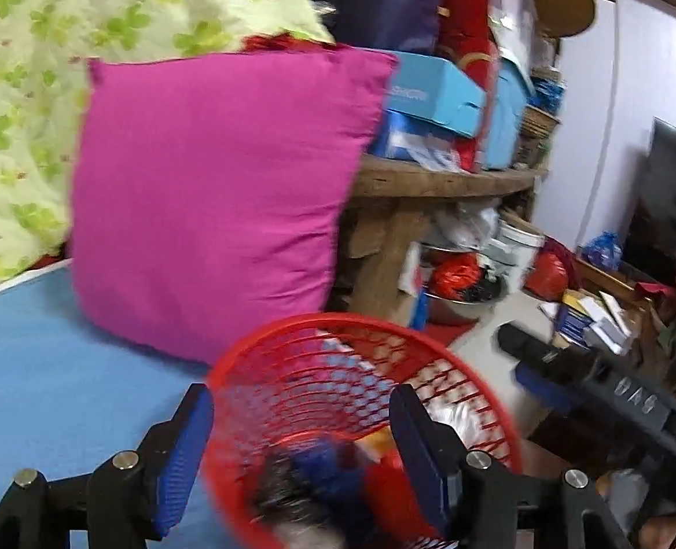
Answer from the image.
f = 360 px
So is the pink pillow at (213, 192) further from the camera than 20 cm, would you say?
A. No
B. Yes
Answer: B. Yes
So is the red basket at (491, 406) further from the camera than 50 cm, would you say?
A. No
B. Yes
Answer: A. No
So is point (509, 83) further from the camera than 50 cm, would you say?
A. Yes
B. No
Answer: A. Yes
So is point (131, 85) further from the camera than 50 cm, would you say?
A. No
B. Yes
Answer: A. No
